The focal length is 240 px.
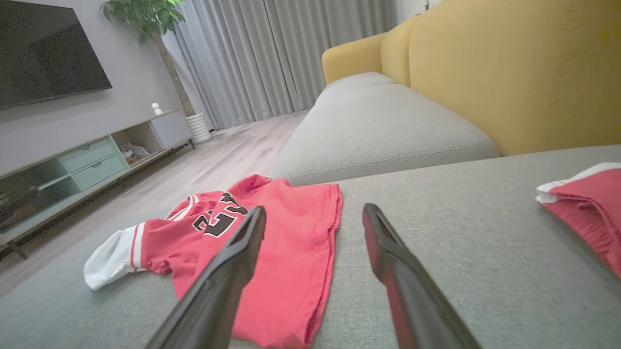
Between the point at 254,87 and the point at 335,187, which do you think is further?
the point at 254,87

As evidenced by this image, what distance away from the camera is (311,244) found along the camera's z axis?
0.25m

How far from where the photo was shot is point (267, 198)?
0.38 metres

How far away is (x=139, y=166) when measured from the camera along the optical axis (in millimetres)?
2165

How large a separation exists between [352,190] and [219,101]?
3831mm

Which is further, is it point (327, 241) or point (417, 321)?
point (327, 241)

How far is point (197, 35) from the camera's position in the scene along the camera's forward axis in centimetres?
320.8

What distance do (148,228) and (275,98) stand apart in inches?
138.04

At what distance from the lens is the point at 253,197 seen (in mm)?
409

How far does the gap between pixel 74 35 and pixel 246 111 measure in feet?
6.59

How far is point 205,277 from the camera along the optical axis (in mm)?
72

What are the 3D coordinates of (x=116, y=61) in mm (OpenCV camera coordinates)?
(-1986, -1351, 2355)

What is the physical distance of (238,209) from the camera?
13.45 inches

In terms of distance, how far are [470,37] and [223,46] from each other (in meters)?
3.50

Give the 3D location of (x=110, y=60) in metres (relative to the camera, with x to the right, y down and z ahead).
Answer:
(-2.003, -1.334, 2.301)

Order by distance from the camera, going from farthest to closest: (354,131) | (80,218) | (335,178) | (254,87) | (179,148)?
1. (254,87)
2. (179,148)
3. (80,218)
4. (354,131)
5. (335,178)

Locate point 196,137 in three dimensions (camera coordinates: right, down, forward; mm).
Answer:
(-1486, -729, 3084)

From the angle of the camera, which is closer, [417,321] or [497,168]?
[417,321]

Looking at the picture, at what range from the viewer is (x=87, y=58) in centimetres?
201.6

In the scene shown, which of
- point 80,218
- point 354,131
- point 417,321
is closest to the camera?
point 417,321

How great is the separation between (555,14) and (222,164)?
6.640ft

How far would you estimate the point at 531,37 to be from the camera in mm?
393

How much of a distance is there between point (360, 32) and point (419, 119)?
303.2 centimetres
